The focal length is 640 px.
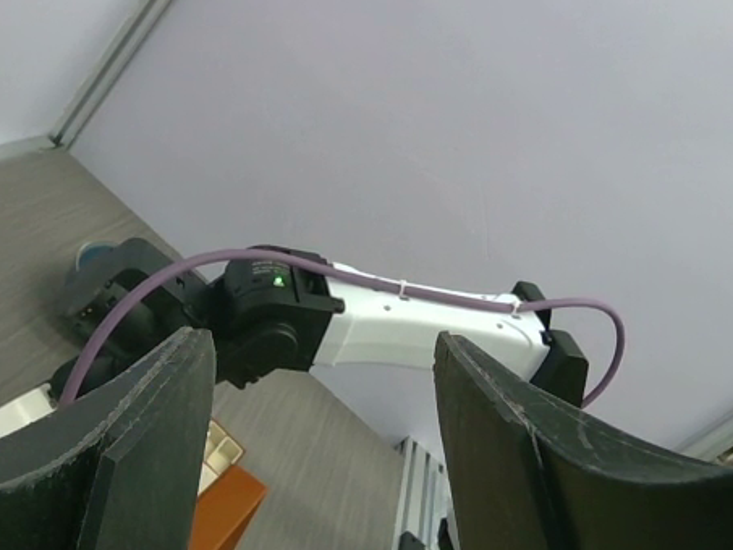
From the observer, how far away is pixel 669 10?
77.5 cm

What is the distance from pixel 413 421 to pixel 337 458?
20.6 cm

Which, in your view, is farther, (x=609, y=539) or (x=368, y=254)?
(x=368, y=254)

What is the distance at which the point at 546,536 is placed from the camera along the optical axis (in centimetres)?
7.5

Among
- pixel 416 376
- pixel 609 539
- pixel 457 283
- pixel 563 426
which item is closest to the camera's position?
pixel 609 539

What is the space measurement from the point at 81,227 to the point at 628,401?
81.2cm

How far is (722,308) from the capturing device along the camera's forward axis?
2.908 ft

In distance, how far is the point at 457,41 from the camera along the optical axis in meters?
0.825

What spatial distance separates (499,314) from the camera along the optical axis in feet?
1.624

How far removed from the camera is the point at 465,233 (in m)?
0.909

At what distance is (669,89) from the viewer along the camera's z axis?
0.805 meters

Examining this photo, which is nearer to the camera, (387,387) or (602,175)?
(602,175)

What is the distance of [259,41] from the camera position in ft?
2.836

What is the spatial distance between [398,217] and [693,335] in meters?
0.443

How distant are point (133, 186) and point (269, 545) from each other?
573 millimetres

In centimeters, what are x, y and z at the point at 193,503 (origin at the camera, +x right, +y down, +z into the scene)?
(-3.5, 4.6, 12.6)

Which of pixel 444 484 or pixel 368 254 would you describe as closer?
pixel 368 254

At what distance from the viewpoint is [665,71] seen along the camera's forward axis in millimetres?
798

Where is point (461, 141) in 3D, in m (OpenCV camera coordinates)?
(0.129, -0.181, 0.867)

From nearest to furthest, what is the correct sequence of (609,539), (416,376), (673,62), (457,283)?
(609,539), (673,62), (457,283), (416,376)

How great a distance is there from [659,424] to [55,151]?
97.2 cm

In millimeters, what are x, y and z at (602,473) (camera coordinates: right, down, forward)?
(24, 20, 66)

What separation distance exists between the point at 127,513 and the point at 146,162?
3.070 feet
